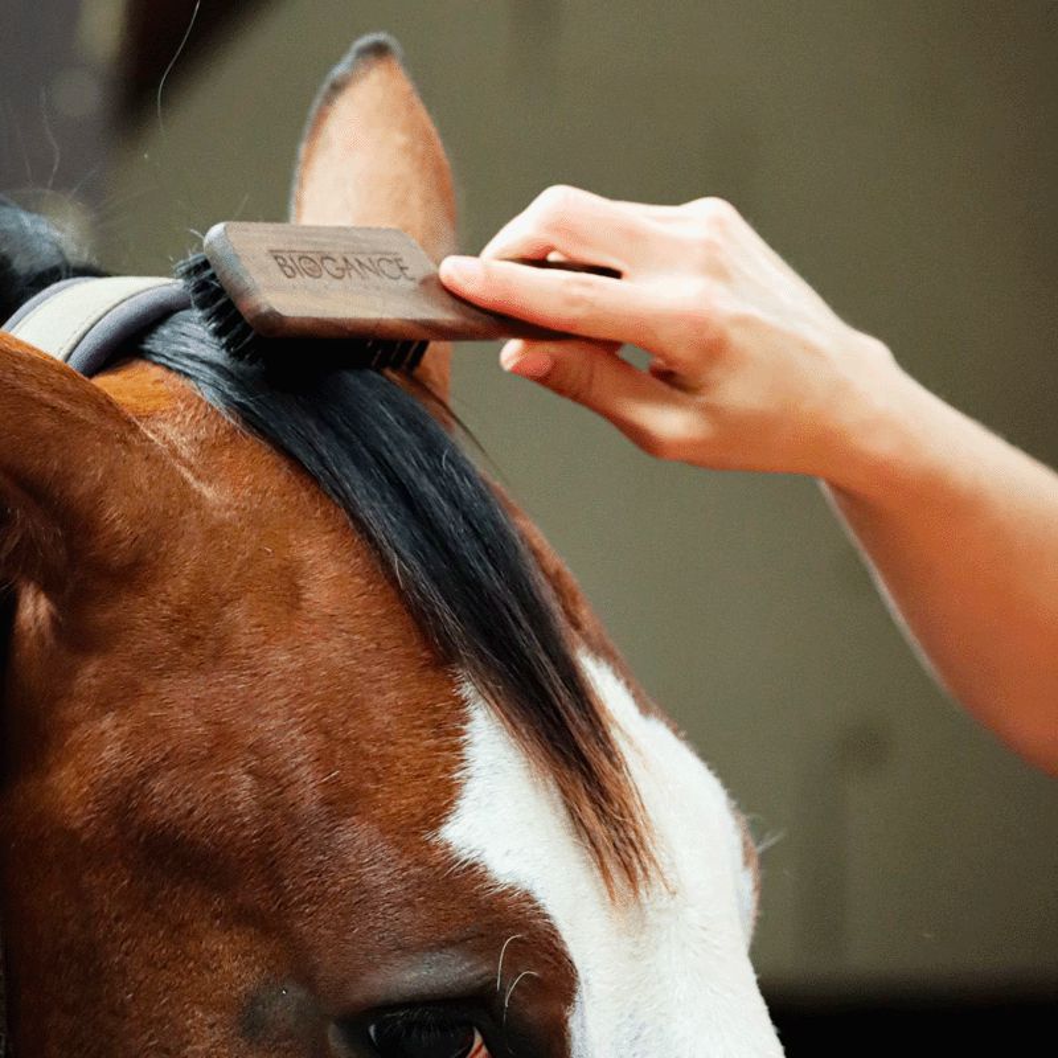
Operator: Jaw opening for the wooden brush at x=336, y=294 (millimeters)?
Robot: 48 mm
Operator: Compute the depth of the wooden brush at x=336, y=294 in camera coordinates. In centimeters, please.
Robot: 76.1 cm
